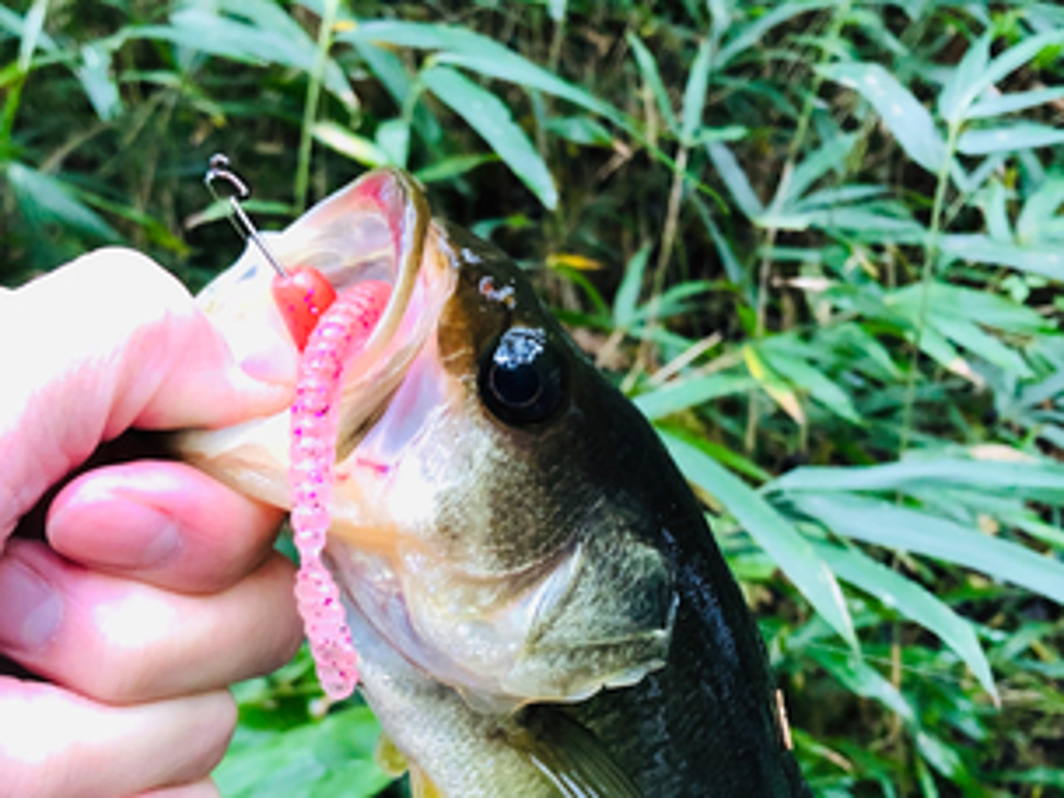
Estimate the distance between the camera and the soft plastic lure seen at (313,421). A rough figure will do. Use a full sentence.
Answer: The distance between the lens and the soft plastic lure seen at (313,421) is 214 millimeters.
how long the soft plastic lure seen at (313,421) in real life
A rough figure will do. Use a full sentence.
Answer: The physical length of the soft plastic lure seen at (313,421) comes to roughly 82 millimeters.
